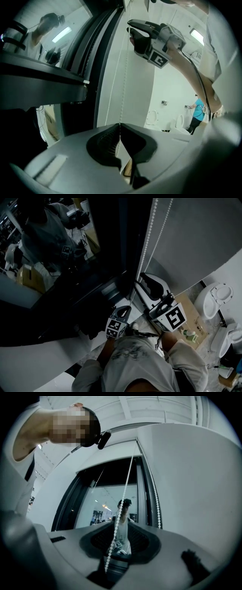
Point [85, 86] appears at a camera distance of 22 cm.
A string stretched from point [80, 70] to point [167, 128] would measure 292 cm.
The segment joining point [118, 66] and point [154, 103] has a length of 197 cm.
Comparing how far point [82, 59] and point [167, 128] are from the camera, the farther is point [167, 128].
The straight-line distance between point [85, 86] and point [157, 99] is 210 cm.
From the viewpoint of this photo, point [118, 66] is 24 cm away.
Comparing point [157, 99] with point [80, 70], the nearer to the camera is point [80, 70].
